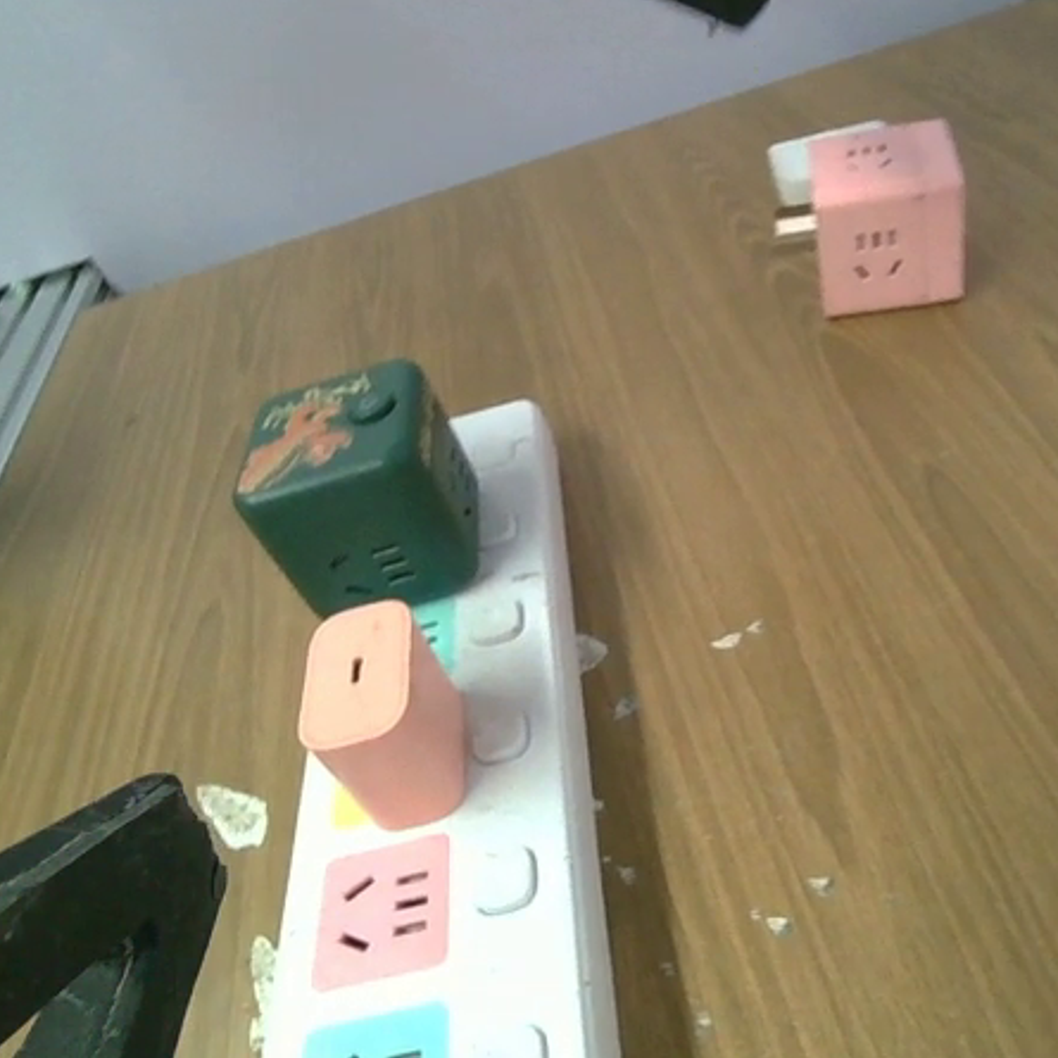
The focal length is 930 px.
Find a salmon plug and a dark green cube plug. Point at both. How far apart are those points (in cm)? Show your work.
Salmon plug: at (386, 709), depth ≈ 21.9 cm
Dark green cube plug: at (353, 483), depth ≈ 26.6 cm
Gap across the image ≈ 5.9 cm
Depth gap = 26.6 − 21.9 = 4.7 cm
Straight-line distance = √(gap across the image² + depth gap²) = √(5.9² + 4.7²) = 7.5 cm
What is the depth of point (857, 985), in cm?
21.9
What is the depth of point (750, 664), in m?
0.29
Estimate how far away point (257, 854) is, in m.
0.28
